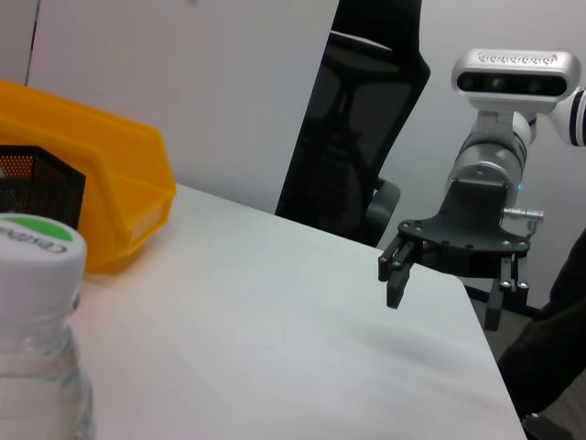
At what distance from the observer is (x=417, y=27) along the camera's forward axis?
159.5 cm

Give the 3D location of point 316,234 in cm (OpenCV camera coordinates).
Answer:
(4.2, 1.7, 79.3)

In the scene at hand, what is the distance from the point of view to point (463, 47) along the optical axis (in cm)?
217.5

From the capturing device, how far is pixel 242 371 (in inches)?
17.11

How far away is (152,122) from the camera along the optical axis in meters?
0.829

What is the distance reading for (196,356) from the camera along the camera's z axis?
437 millimetres

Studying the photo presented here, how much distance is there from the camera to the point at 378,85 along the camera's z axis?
5.568 feet

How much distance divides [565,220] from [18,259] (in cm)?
274.7

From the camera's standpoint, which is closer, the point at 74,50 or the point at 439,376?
the point at 439,376

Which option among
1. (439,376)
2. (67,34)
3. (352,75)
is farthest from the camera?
(352,75)

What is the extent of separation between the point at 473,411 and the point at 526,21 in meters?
2.053

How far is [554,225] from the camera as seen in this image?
2555 mm

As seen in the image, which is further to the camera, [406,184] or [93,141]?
[406,184]

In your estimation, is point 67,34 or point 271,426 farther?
point 67,34

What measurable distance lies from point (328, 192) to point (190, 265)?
1.219 metres

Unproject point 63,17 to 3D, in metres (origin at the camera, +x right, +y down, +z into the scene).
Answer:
(-0.309, -0.283, 0.780)

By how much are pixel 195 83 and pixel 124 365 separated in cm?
50.7

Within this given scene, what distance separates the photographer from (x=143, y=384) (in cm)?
38.9

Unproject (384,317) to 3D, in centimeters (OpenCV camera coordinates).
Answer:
(10.5, 10.3, 60.0)

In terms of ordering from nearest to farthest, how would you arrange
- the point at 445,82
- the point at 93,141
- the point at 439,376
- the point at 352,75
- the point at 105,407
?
the point at 105,407 → the point at 439,376 → the point at 93,141 → the point at 352,75 → the point at 445,82

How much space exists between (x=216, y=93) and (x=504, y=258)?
523mm

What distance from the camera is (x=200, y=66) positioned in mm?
801

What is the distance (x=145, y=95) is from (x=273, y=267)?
0.350 meters
